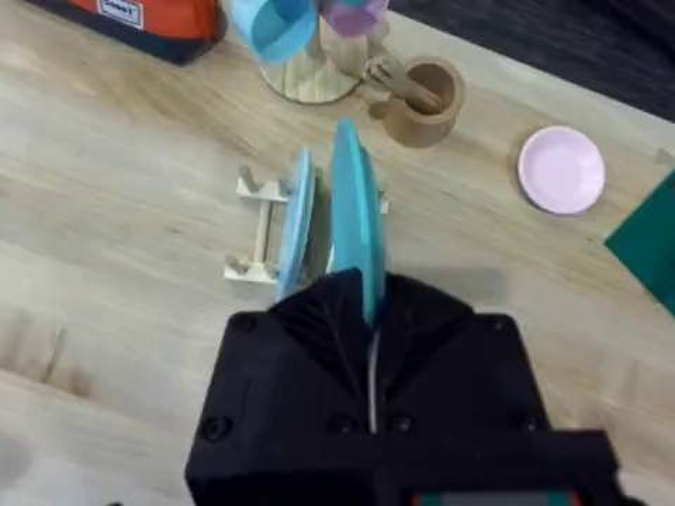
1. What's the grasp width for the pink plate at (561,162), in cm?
Close to 8 cm.
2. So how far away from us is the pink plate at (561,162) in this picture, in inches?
That's 18 in.
